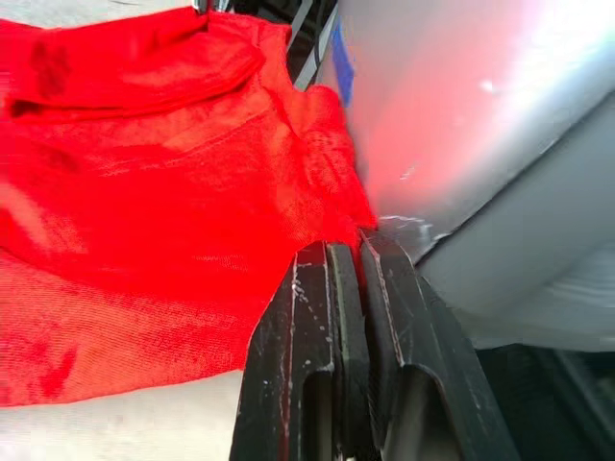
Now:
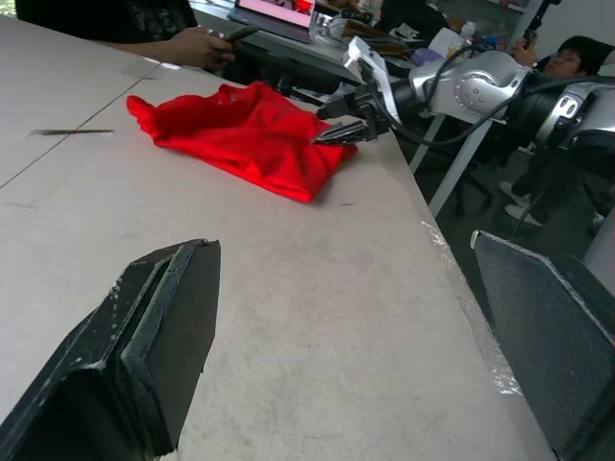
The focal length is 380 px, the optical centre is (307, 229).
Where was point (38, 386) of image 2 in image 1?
on the gripper
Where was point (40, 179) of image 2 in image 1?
out of view
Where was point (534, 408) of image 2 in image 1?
on the gripper
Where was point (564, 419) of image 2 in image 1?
on the gripper
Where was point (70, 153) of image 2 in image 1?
out of view
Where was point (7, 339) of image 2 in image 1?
out of view
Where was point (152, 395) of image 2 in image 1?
on the gripper
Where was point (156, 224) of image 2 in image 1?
out of view
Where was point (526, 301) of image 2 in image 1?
on the gripper
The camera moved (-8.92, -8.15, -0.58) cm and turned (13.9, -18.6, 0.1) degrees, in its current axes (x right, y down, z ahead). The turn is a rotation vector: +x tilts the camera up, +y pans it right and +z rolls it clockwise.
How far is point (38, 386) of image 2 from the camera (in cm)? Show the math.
Same point in image 1: it moves with the camera, so can't triangulate
Depth ~ 5.4 cm
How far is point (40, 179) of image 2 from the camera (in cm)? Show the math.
Same point in image 1: out of view, so can't triangulate
Depth ~ 27.4 cm
